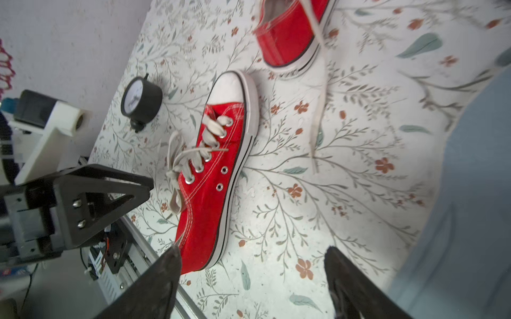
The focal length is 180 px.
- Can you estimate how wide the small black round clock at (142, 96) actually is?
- 4 inches.
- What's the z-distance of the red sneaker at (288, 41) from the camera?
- 8 inches.
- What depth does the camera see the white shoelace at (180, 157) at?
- 8 inches.
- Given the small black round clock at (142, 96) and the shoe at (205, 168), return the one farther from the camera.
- The small black round clock.
